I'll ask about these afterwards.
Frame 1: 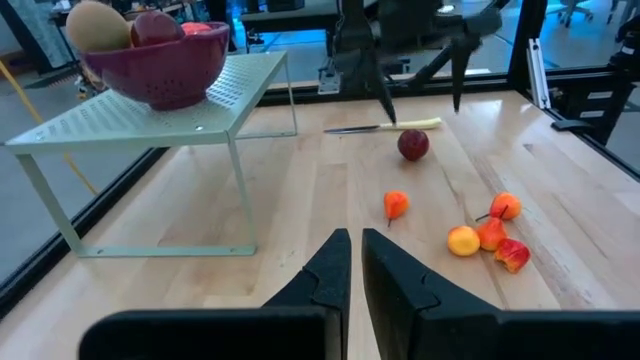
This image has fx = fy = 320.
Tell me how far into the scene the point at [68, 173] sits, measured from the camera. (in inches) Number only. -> 94.3
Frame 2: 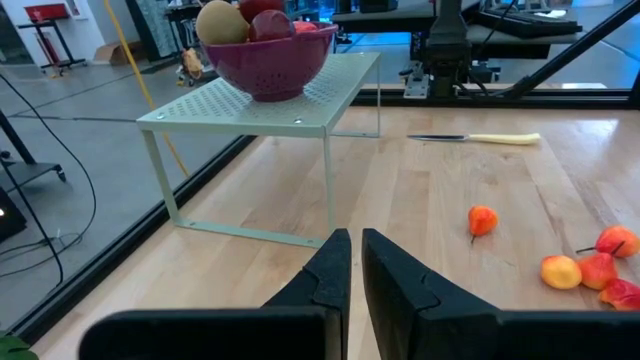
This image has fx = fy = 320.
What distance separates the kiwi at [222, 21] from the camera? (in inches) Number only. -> 12.5
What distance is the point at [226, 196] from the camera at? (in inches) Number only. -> 19.3
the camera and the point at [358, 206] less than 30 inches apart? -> yes
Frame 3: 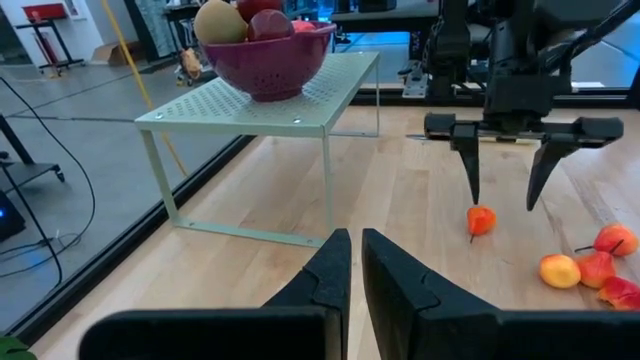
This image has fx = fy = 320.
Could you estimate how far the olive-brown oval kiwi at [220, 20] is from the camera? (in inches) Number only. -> 12.4
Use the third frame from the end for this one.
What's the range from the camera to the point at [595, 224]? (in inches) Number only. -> 14.0
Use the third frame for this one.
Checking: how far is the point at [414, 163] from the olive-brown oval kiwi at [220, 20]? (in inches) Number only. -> 13.6
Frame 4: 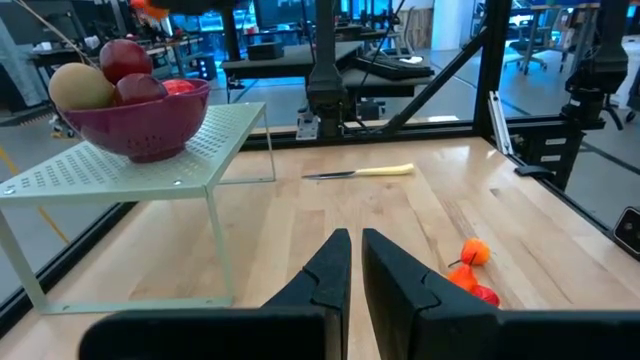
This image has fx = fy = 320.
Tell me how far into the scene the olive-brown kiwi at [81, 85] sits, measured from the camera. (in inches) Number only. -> 11.7
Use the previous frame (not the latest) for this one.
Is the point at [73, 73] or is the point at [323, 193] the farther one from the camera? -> point at [73, 73]
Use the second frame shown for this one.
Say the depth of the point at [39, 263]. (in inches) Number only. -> 66.8
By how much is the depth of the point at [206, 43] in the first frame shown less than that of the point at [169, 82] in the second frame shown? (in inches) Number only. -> 169.9
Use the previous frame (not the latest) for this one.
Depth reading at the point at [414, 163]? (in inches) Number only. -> 20.4
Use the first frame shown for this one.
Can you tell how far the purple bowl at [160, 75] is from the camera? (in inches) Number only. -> 11.8
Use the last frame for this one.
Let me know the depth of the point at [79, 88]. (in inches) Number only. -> 11.6
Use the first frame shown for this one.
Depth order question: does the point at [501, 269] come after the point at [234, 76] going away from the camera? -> no
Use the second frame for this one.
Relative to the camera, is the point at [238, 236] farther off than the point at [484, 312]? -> yes
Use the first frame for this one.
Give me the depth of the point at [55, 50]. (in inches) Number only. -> 183.0
